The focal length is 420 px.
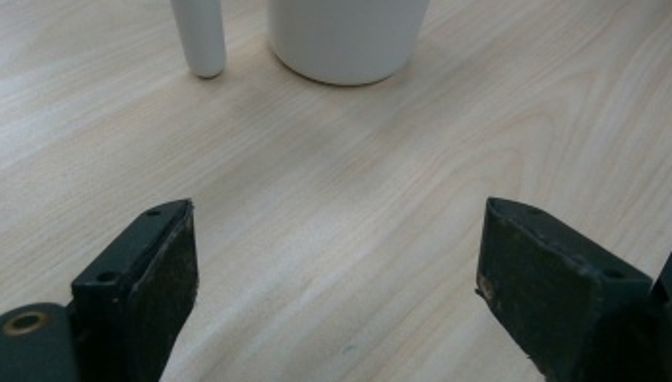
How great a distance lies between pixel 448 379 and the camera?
0.404 feet

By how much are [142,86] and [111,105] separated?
1.6 cm

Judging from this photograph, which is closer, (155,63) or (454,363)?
(454,363)

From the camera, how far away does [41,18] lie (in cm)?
19.9

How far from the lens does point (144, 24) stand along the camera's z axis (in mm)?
204

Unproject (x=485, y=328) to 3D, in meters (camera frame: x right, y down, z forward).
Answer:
(0.046, 0.043, 0.134)

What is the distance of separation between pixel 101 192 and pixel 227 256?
0.053 metres

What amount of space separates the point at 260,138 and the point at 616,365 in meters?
0.133

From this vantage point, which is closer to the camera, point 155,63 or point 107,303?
point 107,303

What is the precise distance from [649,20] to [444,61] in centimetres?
14.0

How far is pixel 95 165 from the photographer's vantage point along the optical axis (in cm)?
15.1

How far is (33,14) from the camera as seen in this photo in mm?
199

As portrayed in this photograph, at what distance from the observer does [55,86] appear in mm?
173

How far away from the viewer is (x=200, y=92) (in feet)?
0.592

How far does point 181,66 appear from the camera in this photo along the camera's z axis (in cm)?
18.9

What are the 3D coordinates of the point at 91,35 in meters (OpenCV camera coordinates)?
(-0.118, -0.075, 0.195)

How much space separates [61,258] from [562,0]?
0.960 ft

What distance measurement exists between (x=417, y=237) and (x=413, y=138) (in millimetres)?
47

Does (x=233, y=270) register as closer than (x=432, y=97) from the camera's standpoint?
Yes

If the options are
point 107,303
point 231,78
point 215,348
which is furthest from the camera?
point 231,78

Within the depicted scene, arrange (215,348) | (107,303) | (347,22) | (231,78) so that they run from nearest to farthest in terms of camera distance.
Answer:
(107,303) → (215,348) → (347,22) → (231,78)

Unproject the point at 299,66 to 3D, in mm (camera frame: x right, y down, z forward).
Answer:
(-17, -56, 188)

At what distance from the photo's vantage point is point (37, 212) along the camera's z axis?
0.137 meters
